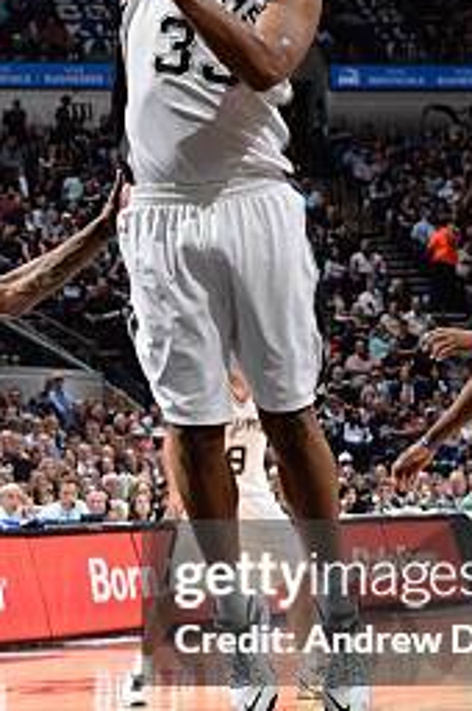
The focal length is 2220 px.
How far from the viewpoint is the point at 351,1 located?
3227 cm

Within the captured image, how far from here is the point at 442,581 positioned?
18.8 metres

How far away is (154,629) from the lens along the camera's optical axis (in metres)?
13.6

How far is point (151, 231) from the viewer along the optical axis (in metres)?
6.16

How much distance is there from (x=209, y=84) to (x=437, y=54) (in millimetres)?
25576

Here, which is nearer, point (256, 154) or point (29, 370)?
point (256, 154)

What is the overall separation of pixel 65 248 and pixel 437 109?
79.3ft

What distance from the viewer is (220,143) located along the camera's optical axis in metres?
6.12

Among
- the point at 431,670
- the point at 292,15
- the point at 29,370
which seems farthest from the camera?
the point at 29,370

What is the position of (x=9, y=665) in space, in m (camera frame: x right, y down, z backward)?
(-1.57, 2.15, -15.50)

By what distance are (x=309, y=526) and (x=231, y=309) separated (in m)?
0.74

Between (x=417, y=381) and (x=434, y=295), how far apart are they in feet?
11.6

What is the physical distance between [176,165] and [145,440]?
44.2 feet

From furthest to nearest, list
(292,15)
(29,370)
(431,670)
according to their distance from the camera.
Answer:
(29,370) → (431,670) → (292,15)

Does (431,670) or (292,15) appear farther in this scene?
(431,670)

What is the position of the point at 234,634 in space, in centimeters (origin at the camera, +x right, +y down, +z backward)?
(0, 77, -616)

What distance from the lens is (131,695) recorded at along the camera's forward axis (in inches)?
487

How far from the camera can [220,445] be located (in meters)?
6.29

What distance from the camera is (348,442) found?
2119 cm

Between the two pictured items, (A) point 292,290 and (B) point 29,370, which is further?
(B) point 29,370

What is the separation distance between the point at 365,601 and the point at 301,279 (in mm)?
11022

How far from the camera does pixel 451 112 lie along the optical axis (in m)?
30.5

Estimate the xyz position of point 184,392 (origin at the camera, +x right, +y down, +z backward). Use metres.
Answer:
(-0.14, 0.10, -6.17)
